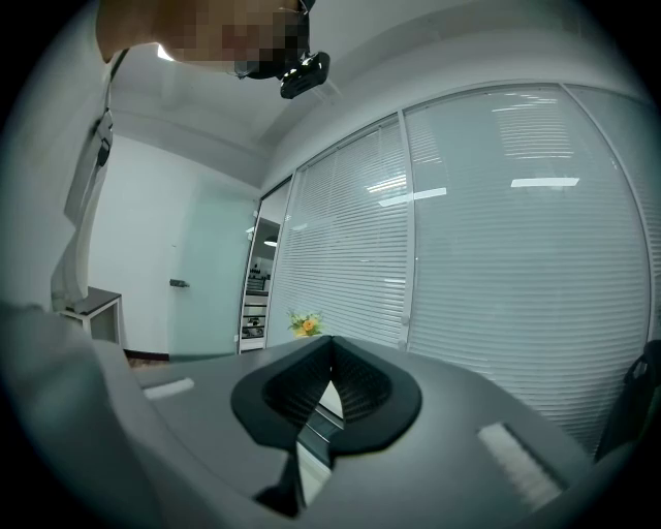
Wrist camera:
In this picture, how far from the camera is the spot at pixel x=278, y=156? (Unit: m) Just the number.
1.91
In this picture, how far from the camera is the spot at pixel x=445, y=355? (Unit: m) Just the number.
0.42
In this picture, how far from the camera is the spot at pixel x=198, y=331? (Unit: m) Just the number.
1.46
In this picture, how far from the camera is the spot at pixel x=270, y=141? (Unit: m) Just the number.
2.09
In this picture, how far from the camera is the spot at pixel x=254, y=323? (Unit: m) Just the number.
2.26
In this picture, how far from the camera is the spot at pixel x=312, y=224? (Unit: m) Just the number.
1.08
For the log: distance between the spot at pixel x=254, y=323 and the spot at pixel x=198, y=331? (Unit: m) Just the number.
0.90
